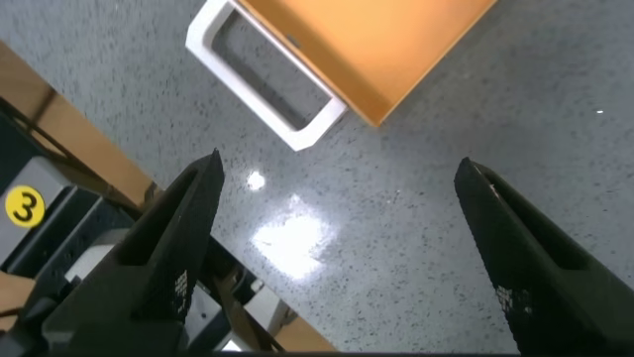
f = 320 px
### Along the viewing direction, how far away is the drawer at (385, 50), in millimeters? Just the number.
279

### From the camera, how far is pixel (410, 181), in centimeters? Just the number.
29.0

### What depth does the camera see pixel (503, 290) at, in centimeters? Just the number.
9.2

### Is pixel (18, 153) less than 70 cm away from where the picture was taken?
Yes

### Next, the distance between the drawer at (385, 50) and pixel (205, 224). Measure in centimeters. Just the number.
23.6

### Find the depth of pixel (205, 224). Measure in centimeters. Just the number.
10.8

